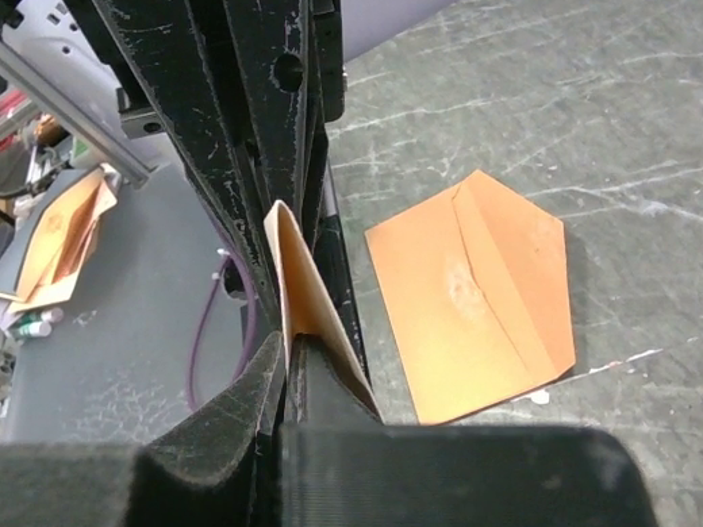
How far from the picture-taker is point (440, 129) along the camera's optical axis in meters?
0.632

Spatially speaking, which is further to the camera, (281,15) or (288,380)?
(281,15)

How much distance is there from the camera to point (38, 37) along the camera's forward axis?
1.382ft

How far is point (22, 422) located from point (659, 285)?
2.333 feet

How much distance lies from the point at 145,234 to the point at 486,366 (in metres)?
0.513

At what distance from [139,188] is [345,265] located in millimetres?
418

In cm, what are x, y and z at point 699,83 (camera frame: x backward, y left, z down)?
(-51.6, -29.6, -15.4)

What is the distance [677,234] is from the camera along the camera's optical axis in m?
0.456

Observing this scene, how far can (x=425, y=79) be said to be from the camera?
2.249 feet

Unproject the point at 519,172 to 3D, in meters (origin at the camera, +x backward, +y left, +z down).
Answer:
(-0.555, -0.155, -0.085)

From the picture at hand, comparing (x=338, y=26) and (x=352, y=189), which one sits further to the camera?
(x=352, y=189)

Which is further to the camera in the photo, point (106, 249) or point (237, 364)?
point (106, 249)

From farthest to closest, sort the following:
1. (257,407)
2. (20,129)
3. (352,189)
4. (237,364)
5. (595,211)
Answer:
(20,129)
(352,189)
(237,364)
(595,211)
(257,407)

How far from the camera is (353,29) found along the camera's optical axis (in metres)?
0.761

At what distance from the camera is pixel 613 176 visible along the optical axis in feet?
1.665

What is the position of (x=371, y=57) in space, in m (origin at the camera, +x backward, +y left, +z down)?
(-0.760, -0.024, -0.265)

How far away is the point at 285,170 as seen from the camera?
0.156 m

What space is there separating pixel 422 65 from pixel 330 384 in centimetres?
65.5

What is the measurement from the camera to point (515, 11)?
26.48 inches

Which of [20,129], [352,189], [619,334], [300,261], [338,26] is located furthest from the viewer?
[20,129]

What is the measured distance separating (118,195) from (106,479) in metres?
0.915

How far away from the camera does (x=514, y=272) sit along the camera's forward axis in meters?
0.500
